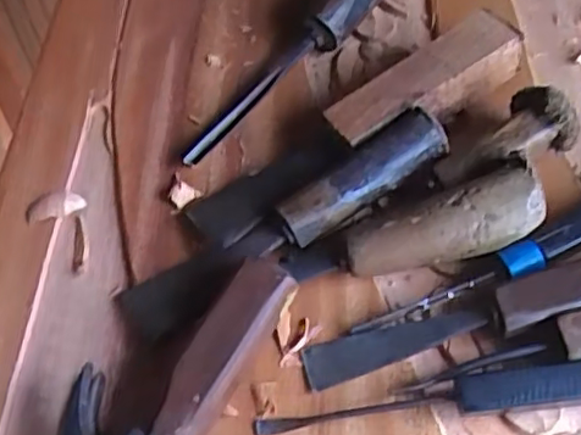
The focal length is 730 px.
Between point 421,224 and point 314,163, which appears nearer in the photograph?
point 421,224

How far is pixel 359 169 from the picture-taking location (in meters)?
0.393

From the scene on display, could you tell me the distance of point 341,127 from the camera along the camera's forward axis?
0.413 metres

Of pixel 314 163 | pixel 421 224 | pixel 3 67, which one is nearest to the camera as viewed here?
pixel 421 224

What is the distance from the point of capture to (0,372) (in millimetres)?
387

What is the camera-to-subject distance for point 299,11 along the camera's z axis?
1.638 feet

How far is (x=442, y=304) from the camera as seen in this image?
0.375 metres

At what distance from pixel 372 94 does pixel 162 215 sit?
0.141 metres

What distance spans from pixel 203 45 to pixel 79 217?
145 mm

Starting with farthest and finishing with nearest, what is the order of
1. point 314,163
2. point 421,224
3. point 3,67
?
point 3,67, point 314,163, point 421,224

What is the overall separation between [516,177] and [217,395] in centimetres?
18.5

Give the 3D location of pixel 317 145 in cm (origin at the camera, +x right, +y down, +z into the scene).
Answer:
(1.6, -4.2, 42.2)

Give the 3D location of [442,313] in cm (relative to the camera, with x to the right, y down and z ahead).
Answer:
(7.9, 5.0, 37.2)

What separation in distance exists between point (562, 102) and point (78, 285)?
282mm

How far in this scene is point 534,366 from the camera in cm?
34.5

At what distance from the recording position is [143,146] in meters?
0.457

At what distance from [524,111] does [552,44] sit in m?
0.096

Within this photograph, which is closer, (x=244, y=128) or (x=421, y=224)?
(x=421, y=224)

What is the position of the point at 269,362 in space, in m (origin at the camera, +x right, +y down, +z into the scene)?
(-0.011, 0.074, 0.369)

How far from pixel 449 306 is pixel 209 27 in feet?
0.840

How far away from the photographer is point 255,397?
0.361 metres

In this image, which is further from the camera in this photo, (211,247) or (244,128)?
(244,128)

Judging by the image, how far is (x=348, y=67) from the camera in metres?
0.484
